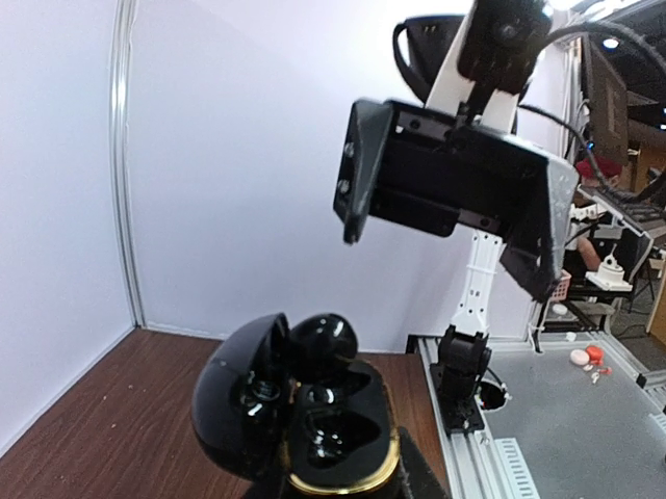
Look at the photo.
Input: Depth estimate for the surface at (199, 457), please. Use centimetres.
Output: 43.5 cm
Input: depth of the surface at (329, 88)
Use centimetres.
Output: 65.0 cm
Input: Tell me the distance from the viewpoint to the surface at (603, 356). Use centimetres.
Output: 65.3 cm
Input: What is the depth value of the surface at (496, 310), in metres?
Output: 0.763 m
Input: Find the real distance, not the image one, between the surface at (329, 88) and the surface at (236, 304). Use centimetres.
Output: 52.5 cm
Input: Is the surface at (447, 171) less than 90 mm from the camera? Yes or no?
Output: no
